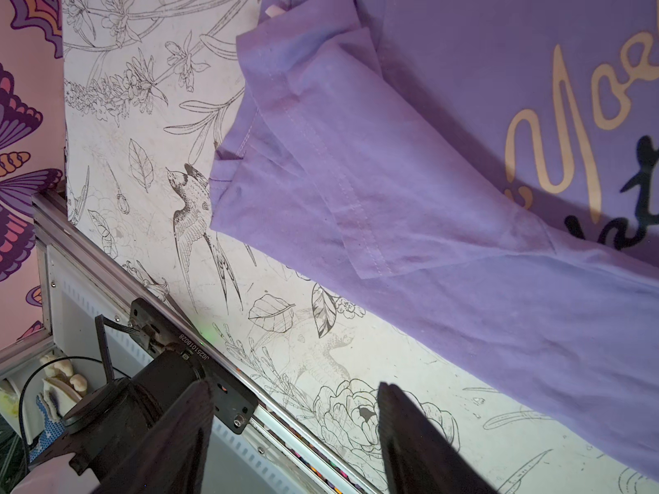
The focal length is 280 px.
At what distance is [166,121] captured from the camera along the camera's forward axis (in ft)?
0.762

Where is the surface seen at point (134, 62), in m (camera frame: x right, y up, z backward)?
(-0.172, 0.153, -0.223)

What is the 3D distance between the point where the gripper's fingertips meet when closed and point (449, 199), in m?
0.136

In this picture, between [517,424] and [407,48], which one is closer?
[407,48]

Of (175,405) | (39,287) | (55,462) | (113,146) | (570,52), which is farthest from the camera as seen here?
(39,287)

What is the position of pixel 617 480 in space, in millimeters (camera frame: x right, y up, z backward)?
(187, -143, -211)

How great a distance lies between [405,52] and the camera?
0.538ft

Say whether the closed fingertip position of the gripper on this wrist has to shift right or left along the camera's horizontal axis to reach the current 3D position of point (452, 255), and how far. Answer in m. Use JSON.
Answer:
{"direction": "right", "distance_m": 0.089}

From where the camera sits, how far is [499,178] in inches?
6.76

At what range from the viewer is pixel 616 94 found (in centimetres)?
14.7

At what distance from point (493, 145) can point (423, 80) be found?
0.052 meters

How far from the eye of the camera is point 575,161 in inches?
6.28

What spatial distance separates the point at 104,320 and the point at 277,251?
0.830ft

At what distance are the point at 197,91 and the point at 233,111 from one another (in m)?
0.037

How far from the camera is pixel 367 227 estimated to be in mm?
204

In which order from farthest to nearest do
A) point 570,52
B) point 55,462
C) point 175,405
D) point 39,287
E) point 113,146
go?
1. point 39,287
2. point 113,146
3. point 55,462
4. point 570,52
5. point 175,405

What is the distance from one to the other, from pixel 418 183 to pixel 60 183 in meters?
0.505

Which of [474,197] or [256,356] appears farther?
[256,356]

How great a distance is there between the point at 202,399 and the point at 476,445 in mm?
240

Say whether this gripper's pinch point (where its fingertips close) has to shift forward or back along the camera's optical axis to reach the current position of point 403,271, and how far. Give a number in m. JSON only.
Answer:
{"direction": "forward", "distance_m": 0.110}

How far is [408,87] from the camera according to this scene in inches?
6.67

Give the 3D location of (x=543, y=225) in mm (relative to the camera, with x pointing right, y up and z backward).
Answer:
(115, 11, -167)

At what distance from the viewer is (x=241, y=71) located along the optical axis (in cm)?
19.7

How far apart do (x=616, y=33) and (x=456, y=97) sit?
0.063 metres

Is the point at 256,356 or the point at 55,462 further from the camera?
the point at 256,356

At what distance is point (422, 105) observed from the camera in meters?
0.170

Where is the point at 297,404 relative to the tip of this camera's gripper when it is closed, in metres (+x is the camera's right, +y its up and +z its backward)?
(-0.024, -0.107, -0.199)
